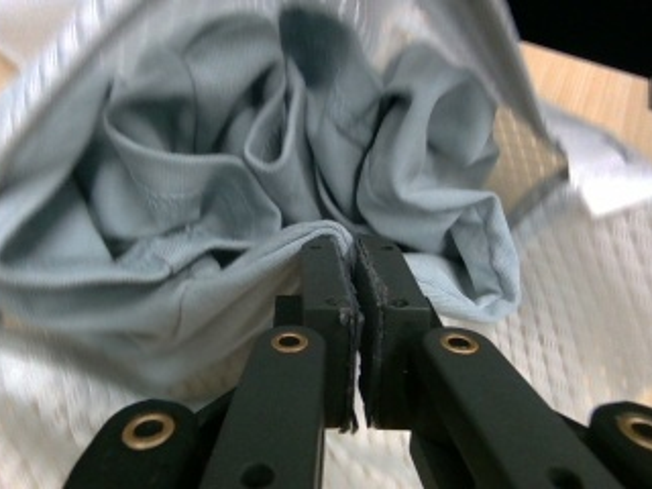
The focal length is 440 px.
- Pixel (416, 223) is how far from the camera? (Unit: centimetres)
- 15.2cm
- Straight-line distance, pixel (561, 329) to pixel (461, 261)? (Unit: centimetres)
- 5.3cm
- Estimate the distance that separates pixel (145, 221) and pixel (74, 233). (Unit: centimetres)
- 2.8cm
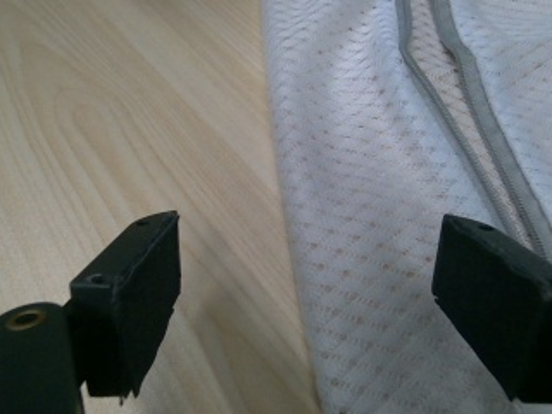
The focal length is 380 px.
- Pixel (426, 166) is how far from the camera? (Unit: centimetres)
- 12.9cm
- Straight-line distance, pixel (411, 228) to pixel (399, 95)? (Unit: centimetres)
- 5.4cm
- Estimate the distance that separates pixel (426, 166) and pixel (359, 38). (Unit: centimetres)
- 6.5cm
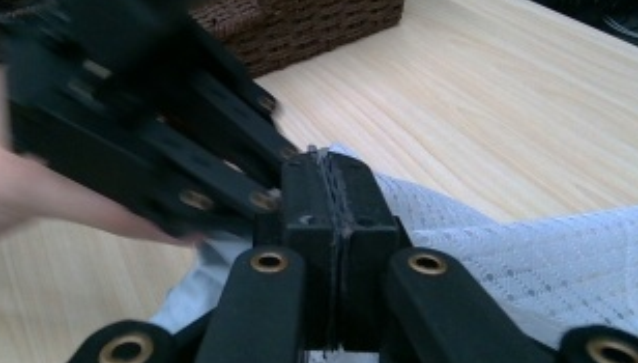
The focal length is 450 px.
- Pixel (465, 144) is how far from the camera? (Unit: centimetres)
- 33.9cm
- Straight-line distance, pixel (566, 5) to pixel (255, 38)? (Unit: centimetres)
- 131.6cm
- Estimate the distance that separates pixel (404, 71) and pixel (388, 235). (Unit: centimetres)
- 33.9cm
